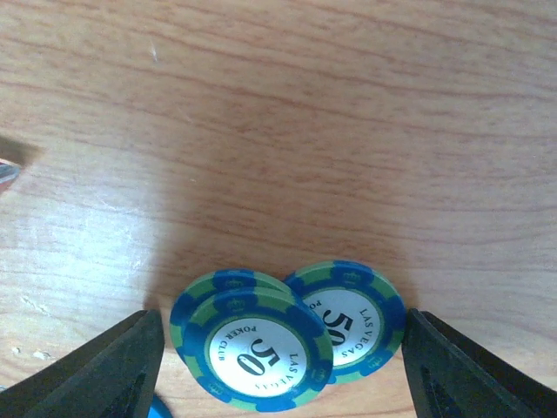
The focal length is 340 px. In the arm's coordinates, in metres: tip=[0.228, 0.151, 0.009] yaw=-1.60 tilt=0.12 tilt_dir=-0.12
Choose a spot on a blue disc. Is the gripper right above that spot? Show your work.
Blue disc: pixel (360, 308)
Where the gripper would land: (282, 329)
Gap right in the picture ≈ 0.021 m
Gap up in the picture ≈ 0.009 m
Picture right, in the arm's axes = (cos(yaw), sin(yaw)) = (cos(-1.60), sin(-1.60)) = (-0.029, -1.000)
Picture up, in the arm's axes = (-sin(yaw), cos(yaw)) = (1.000, -0.029)
Move = gap right × picture right + gap up × picture up = 0.021 × (-0.029, -1.000) + 0.009 × (1.000, -0.029) = (0.008, -0.021) m
Goal = tip + move = (0.228, 0.151) + (0.008, -0.021) = (0.236, 0.130) m
Length of the move = √(0.008² + (-0.021)²) = 0.022 m
Lined up (within 0.02 m)? 0.022 ≥ 0.02, so no
